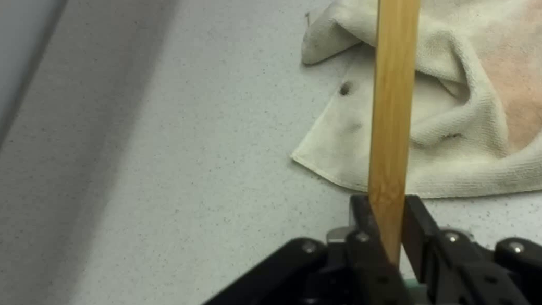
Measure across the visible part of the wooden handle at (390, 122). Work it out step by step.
Real span: about 1.5 cm
Edges: (372, 122), (409, 124)
Span in the image = sqrt((409 - 372)^2 + (124 - 122)^2) = 37 px
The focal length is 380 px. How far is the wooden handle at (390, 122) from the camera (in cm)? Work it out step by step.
Distance from the camera = focal length * real span / span in the image = 380 * 1.5 / 37 = 15.4 cm
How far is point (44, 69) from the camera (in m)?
0.40
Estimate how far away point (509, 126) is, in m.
0.28
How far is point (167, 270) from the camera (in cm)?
36.8
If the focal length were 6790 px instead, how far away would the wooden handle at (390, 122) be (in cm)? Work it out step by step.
Distance from the camera = focal length * real span / span in the image = 6790 * 1.5 / 37 = 275.3 cm
